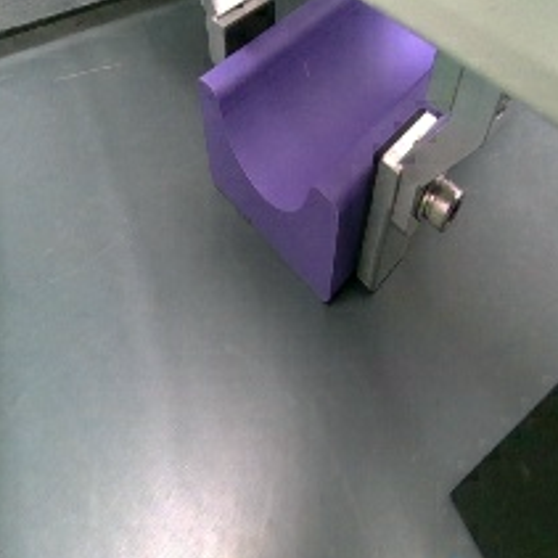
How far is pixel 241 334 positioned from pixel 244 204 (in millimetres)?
38

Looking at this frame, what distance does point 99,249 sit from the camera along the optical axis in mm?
142

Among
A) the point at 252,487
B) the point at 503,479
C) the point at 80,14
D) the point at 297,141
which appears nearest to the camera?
the point at 503,479

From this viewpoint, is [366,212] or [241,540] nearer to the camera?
[241,540]

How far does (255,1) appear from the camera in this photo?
149 mm

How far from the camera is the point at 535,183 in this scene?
0.156 m

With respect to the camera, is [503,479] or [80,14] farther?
[80,14]

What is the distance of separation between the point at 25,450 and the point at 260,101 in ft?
0.361

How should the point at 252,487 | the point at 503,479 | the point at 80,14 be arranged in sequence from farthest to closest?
1. the point at 80,14
2. the point at 252,487
3. the point at 503,479

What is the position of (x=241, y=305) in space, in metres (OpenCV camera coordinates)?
(-0.012, 0.006, 0.133)

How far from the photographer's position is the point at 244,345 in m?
0.127

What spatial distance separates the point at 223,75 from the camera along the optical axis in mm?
139

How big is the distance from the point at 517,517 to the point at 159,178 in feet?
0.445

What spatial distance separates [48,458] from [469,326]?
12.6 cm

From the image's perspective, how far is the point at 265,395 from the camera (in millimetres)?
120

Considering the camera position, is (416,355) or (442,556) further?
(416,355)

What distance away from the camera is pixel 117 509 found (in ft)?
0.348

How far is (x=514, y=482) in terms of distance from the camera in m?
0.082

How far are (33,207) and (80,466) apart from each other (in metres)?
0.079

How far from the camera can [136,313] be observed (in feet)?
0.431

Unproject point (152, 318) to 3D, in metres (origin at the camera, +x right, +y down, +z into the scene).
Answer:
(-0.040, 0.009, 0.131)

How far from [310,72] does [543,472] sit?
0.126 metres

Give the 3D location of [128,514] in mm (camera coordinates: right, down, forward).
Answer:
(-39, 45, 106)
